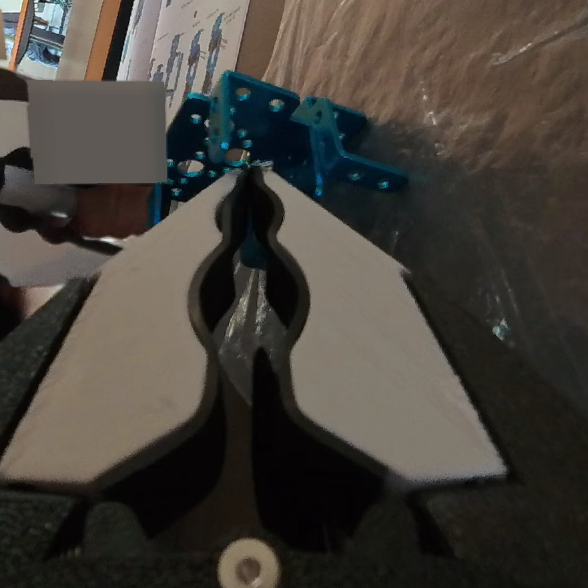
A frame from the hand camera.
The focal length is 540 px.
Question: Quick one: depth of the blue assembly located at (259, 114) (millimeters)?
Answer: 143 millimeters

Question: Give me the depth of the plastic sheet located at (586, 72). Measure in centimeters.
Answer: 10.8 centimeters

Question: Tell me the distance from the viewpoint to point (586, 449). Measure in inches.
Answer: 2.9 inches

